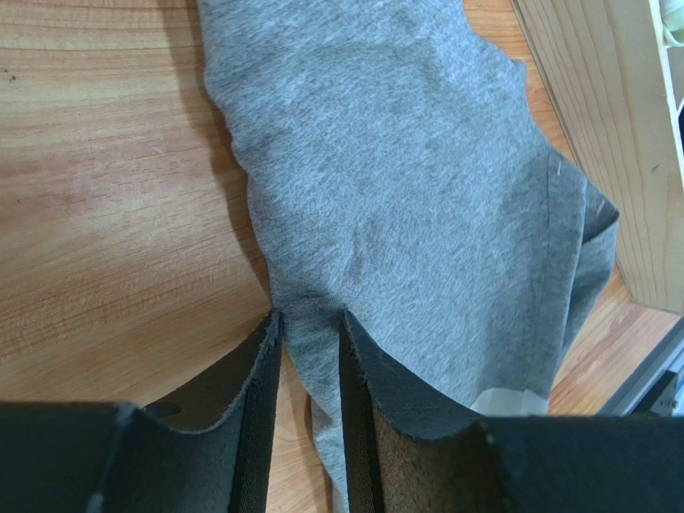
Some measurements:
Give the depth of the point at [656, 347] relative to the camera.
About 48.4 centimetres.
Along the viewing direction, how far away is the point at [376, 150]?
About 15.9 centimetres.
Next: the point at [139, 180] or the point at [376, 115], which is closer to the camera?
The point at [139, 180].
